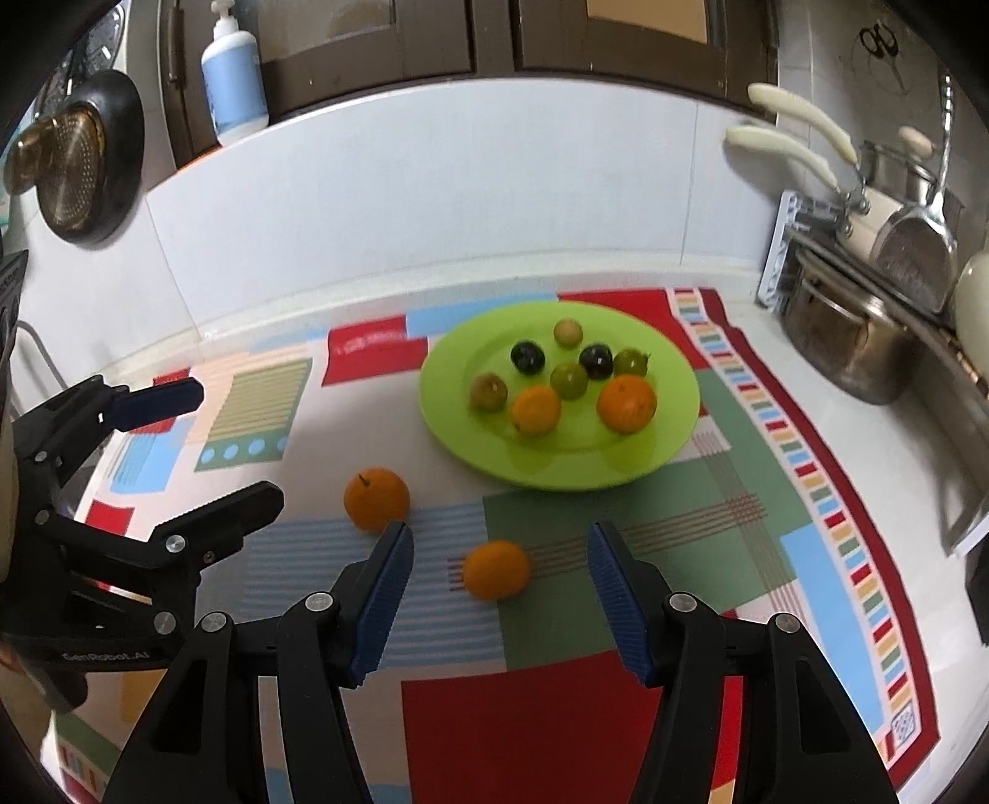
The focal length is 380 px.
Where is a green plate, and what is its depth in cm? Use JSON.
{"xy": [581, 456], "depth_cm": 24.0}
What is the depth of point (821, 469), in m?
0.224
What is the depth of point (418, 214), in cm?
31.4
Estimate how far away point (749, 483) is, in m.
0.225
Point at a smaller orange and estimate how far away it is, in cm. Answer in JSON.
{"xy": [626, 403], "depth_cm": 23.8}
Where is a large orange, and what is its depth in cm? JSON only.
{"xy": [376, 495], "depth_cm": 20.4}
